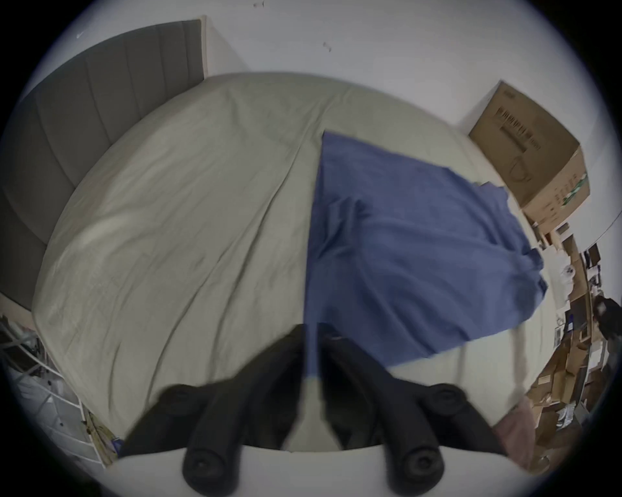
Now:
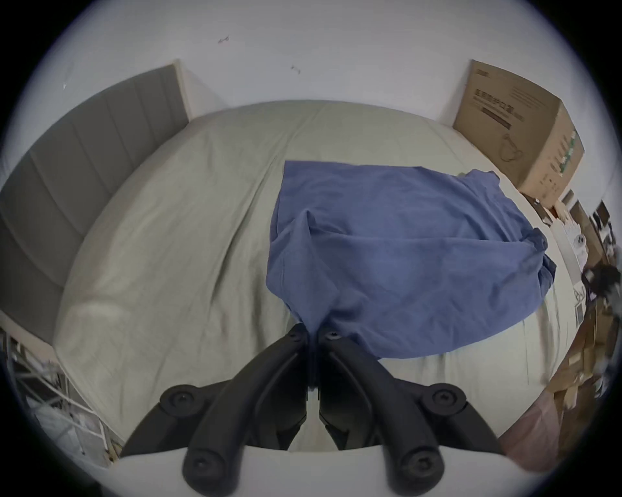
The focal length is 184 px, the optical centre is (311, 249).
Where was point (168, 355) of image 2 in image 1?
[178, 330]
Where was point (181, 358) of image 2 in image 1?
[196, 335]
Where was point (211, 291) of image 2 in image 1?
[241, 254]
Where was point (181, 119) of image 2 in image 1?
[197, 75]
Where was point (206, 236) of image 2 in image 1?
[234, 191]
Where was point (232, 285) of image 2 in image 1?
[267, 250]
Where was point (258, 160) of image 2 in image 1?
[290, 124]
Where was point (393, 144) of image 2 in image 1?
[420, 139]
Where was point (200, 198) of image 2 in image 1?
[224, 151]
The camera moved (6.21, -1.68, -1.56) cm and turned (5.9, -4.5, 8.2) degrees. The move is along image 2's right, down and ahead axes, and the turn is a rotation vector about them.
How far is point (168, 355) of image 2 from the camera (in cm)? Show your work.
In image 1: (178, 330)
Lens distortion: too large to triangulate
Depth ~ 14.2 cm
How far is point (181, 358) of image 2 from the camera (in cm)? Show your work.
In image 1: (196, 335)
Lens distortion: too large to triangulate
Depth ~ 14.3 cm
